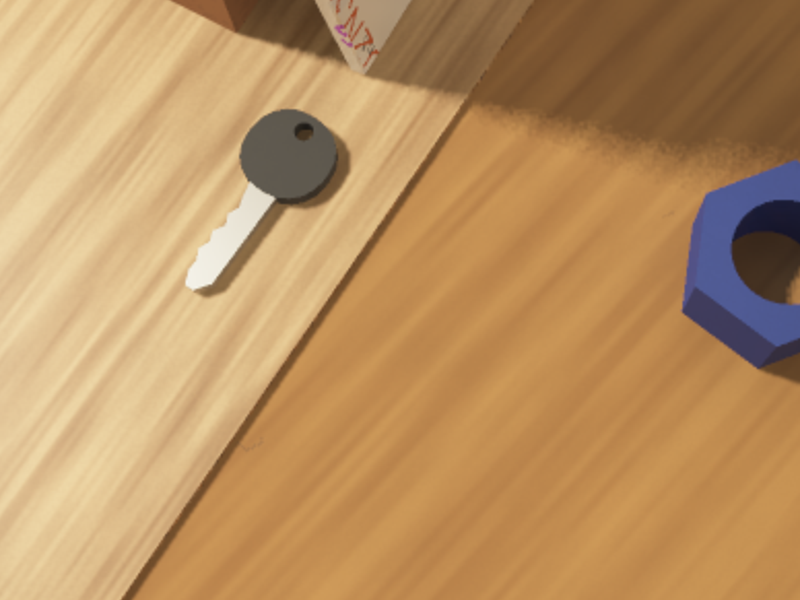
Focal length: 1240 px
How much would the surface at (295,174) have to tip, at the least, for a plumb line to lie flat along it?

90 degrees

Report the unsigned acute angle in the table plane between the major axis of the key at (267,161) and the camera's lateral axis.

47 degrees

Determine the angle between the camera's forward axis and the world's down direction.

18 degrees

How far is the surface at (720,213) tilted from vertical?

90 degrees

